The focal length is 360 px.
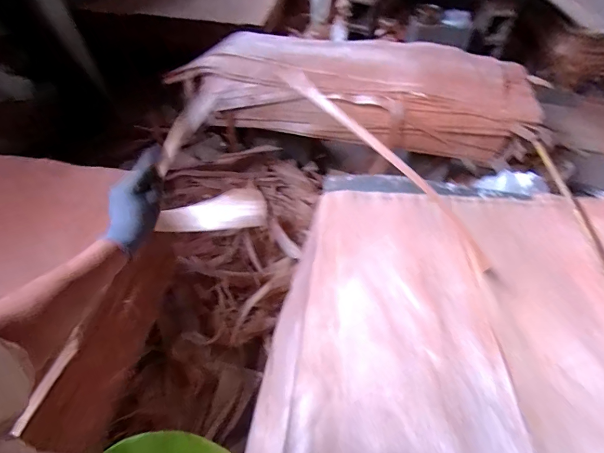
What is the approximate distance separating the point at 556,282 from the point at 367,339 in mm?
405

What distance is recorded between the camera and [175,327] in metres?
1.335

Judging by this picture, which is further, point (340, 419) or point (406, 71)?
point (406, 71)

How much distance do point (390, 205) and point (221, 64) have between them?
117.9 centimetres

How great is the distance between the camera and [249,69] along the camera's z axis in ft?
5.210

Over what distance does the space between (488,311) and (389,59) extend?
1400 millimetres

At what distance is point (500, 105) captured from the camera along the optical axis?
152.0 centimetres

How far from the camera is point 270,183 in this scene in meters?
1.954

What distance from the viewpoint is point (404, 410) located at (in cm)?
56.5

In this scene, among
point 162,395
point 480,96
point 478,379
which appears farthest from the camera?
point 480,96

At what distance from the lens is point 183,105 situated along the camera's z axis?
1746 mm

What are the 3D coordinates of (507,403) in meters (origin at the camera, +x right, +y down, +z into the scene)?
(0.335, 0.289, 0.582)

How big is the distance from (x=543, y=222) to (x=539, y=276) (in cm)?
17.4

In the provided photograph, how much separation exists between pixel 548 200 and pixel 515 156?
1671 mm

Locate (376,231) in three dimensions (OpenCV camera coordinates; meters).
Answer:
(0.164, 0.011, 0.787)

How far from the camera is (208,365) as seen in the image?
1332 mm

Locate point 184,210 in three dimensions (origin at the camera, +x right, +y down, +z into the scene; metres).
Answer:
(-0.233, -0.032, 0.711)

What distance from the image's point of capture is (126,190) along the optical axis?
50.6 cm

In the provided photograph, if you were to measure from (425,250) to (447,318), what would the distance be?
0.159 meters

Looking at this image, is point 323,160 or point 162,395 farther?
point 323,160

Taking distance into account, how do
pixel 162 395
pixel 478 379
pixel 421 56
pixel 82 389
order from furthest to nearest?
pixel 421 56
pixel 162 395
pixel 82 389
pixel 478 379

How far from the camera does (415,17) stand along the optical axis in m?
2.440
